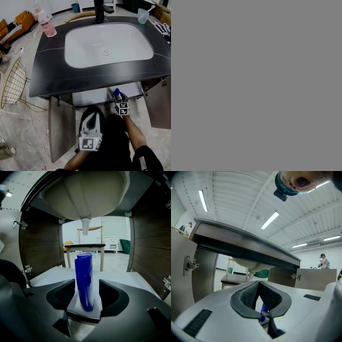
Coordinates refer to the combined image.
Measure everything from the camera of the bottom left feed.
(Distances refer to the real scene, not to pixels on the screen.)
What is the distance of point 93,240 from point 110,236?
1025 mm

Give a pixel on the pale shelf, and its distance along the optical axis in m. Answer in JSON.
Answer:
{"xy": [124, 278], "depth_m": 0.228}

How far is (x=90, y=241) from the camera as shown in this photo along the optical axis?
9.256 ft

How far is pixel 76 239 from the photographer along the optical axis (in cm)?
270.1

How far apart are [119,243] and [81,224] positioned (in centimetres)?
239.5

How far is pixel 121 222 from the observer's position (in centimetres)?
205.3

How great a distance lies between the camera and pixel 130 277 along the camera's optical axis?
22.0 cm

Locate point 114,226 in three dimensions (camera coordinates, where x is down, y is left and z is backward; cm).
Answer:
(-164.0, -156.8, -222.2)

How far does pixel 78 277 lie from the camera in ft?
0.258

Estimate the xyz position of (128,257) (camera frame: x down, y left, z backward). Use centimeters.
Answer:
(3.5, -146.6, -141.2)

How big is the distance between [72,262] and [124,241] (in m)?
2.170

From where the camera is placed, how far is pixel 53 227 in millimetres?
404

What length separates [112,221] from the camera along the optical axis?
2198 millimetres

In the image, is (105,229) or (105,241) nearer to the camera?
(105,241)

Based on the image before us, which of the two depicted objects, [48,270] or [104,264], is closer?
[48,270]

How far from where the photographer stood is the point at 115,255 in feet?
5.759

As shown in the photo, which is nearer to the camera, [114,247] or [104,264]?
[104,264]

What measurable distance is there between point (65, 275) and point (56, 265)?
0.238 m

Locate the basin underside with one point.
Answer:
(84, 194)
